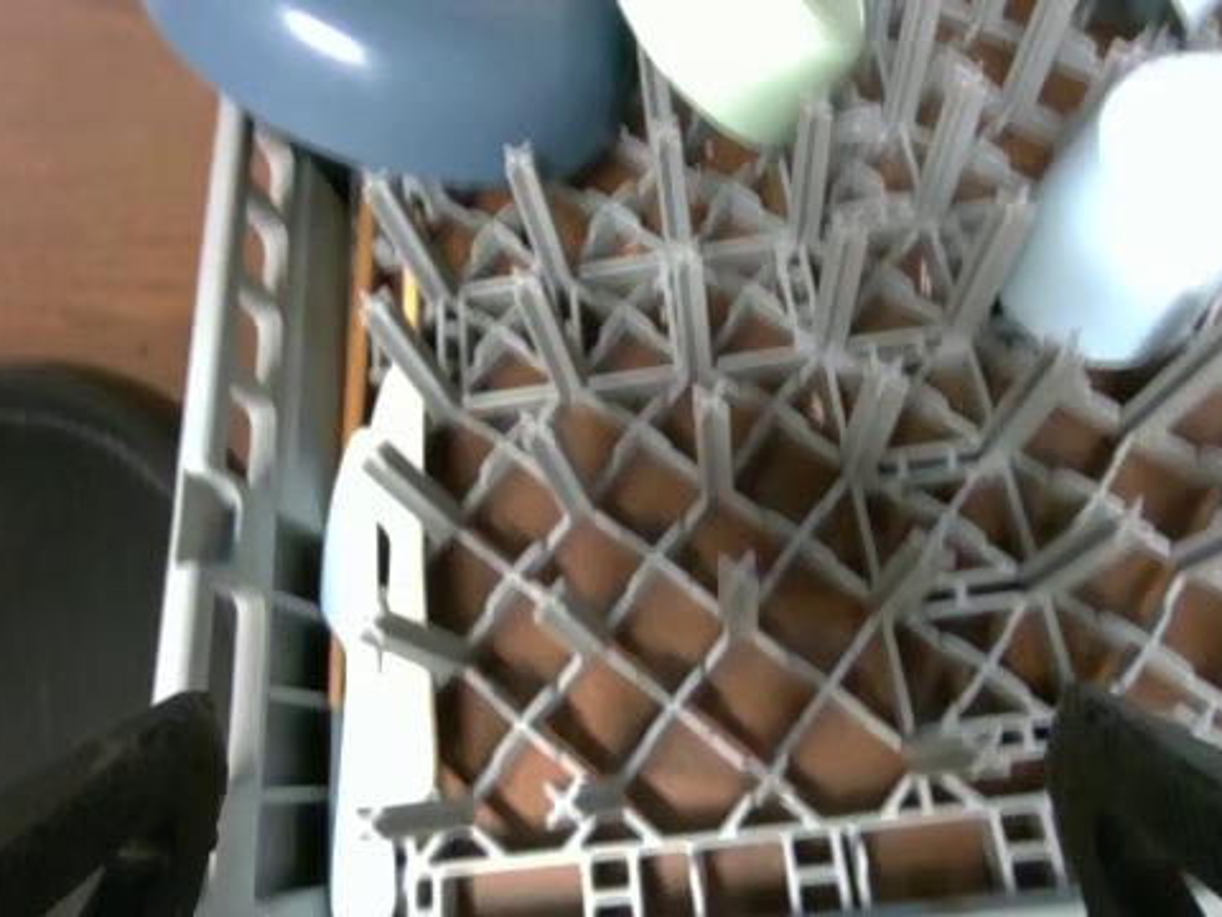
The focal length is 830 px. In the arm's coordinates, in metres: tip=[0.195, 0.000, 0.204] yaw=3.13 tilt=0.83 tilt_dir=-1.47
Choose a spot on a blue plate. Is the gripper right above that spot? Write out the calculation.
Blue plate: at (385, 64)
Where the gripper would land: (709, 787)
Gap right in the picture ≈ -0.094 m
Gap up in the picture ≈ 0.219 m
Picture right, in the arm's axes = (cos(yaw), sin(yaw)) = (cos(3.13), sin(3.13)) = (-1.000, 0.012)
Picture up, in the arm's axes = (-sin(yaw), cos(yaw)) = (-0.012, -1.000)
Move = gap right · picture right + gap up · picture up = -0.094 · (-1.000, 0.012) + 0.219 · (-0.012, -1.000) = (0.091, -0.220) m
Target = tip + move = (0.195, 0.000) + (0.091, -0.220) = (0.286, -0.220) m
Distance to move = √(0.091² + (-0.220)²) = 0.238 m
Lined up (within 0.02 m)? 0.238 ≥ 0.02, so no
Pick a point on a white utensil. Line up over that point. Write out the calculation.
White utensil: at (370, 640)
Where the gripper would land: (709, 787)
Gap right in the picture ≈ -0.094 m
Gap up in the picture ≈ 0.039 m
Picture right, in the arm's axes = (cos(yaw), sin(yaw)) = (cos(3.13), sin(3.13)) = (-1.000, 0.012)
Picture up, in the arm's axes = (-sin(yaw), cos(yaw)) = (-0.012, -1.000)
Move = gap right · picture right + gap up · picture up = -0.094 · (-1.000, 0.012) + 0.039 · (-0.012, -1.000) = (0.094, -0.040) m
Target = tip + move = (0.195, 0.000) + (0.094, -0.040) = (0.289, -0.040) m
Distance to move = √(0.094² + (-0.040)²) = 0.102 m
Lined up already (within 0.02 m)? 0.102 ≥ 0.02, so no
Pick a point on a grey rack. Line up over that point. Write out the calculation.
Grey rack: at (714, 513)
Where the gripper would land: (709, 787)
Gap right in the picture ≈ 0.005 m
Gap up in the picture ≈ 0.098 m
Picture right, in the arm's axes = (cos(yaw), sin(yaw)) = (cos(3.13), sin(3.13)) = (-1.000, 0.012)
Picture up, in the arm's axes = (-sin(yaw), cos(yaw)) = (-0.012, -1.000)
Move = gap right · picture right + gap up · picture up = 0.005 · (-1.000, 0.012) + 0.098 · (-0.012, -1.000) = (-0.006, -0.098) m
Target = tip + move = (0.195, 0.000) + (-0.006, -0.098) = (0.189, -0.098) m
Distance to move = √((-0.006)² + (-0.098)²) = 0.098 m
Lined up already (within 0.02 m)? 0.098 ≥ 0.02, so no
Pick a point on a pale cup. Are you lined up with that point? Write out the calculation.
Pale cup: at (1146, 189)
Where the gripper would land: (709, 787)
Gap right in the picture ≈ 0.138 m
Gap up in the picture ≈ 0.161 m
Picture right, in the arm's axes = (cos(yaw), sin(yaw)) = (cos(3.13), sin(3.13)) = (-1.000, 0.012)
Picture up, in the arm's axes = (-sin(yaw), cos(yaw)) = (-0.012, -1.000)
Move = gap right · picture right + gap up · picture up = 0.138 · (-1.000, 0.012) + 0.161 · (-0.012, -1.000) = (-0.140, -0.159) m
Target = tip + move = (0.195, 0.000) + (-0.140, -0.159) = (0.055, -0.159) m
Distance to move = √((-0.140)² + (-0.159)²) = 0.212 m
Lined up (within 0.02 m)? 0.212 ≥ 0.02, so no
